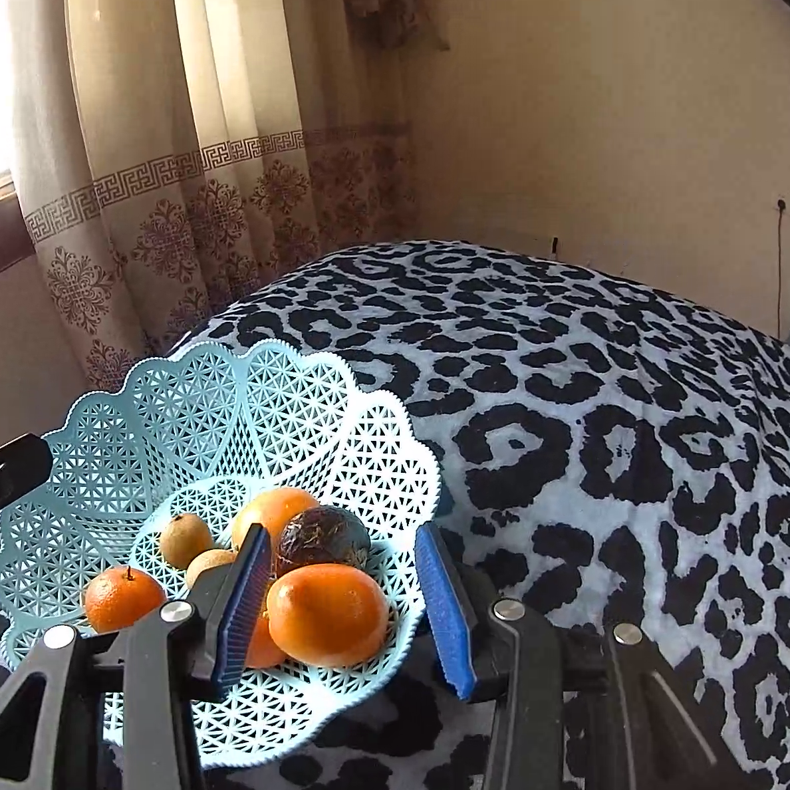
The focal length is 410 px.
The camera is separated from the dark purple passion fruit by 15.2 centimeters.
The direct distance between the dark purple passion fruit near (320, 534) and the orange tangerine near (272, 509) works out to 3.0 centimeters.
